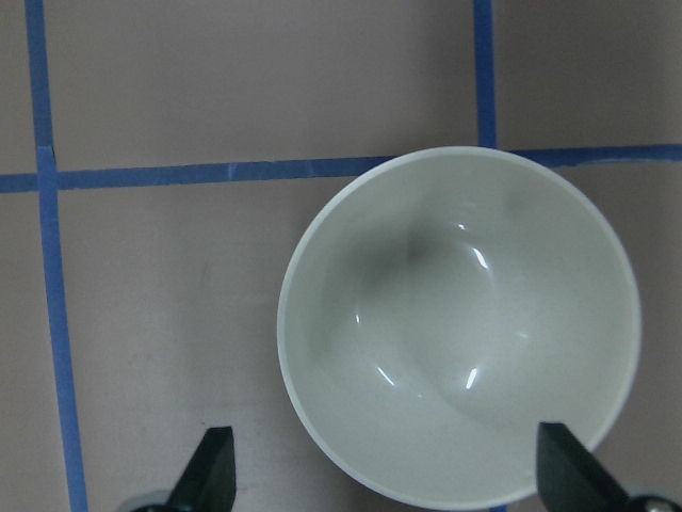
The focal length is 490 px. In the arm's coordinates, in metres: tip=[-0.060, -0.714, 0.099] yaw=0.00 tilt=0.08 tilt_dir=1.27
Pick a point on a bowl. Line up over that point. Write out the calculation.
Bowl: at (458, 312)
Where the gripper would land: (363, 354)
Gap right in the image ≈ 0.053 m
Gap up in the image ≈ 0.023 m
Image right, in the arm's axes = (cos(yaw), sin(yaw)) = (cos(0.00), sin(0.00)) = (1.000, 0.000)
Image up, in the arm's axes = (-sin(yaw), cos(yaw)) = (0.000, 1.000)
Move = gap right · image right + gap up · image up = 0.053 · (1.000, 0.000) + 0.023 · (0.000, 1.000) = (0.053, 0.023) m
Goal = tip + move = (-0.060, -0.714) + (0.053, 0.023) = (-0.007, -0.691) m
Length of the move = √(0.053² + 0.023²) = 0.058 m
Lined up to begin with (within 0.02 m)? 0.058 ≥ 0.02, so no
